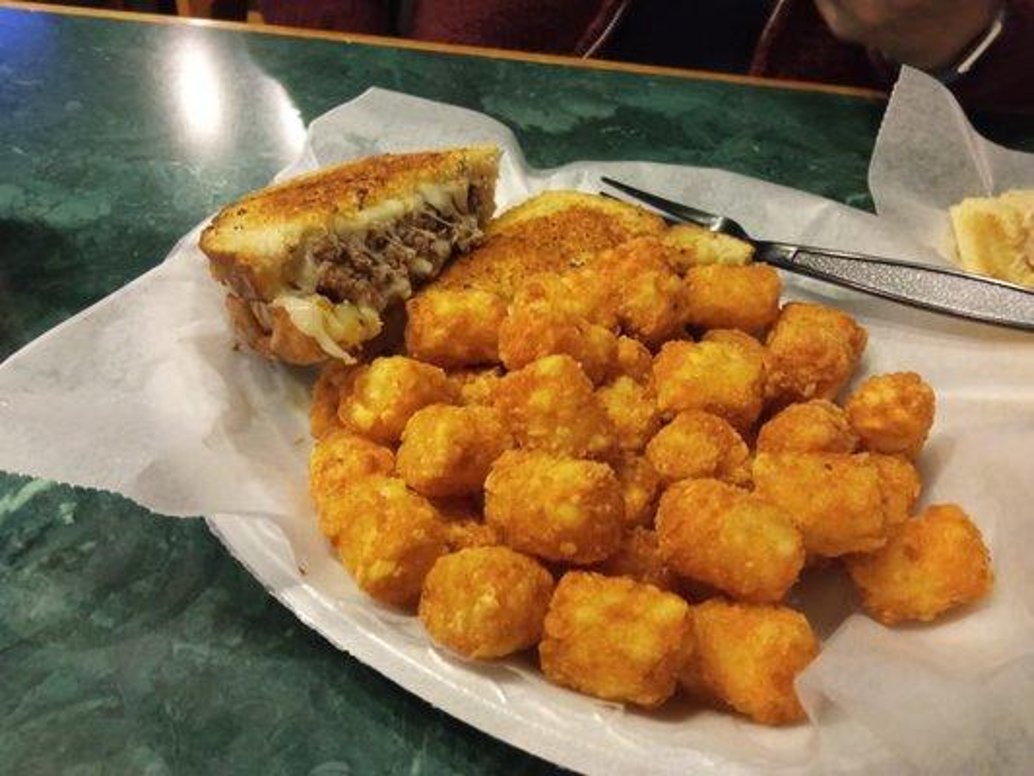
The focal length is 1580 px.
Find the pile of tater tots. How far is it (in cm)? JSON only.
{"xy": [637, 478], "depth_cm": 36.2}
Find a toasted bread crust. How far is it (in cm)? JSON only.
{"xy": [324, 204], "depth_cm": 39.4}
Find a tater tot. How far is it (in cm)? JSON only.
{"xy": [615, 639], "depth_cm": 31.4}
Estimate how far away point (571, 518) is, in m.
0.327
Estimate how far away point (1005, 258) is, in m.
0.456
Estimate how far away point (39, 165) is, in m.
0.494
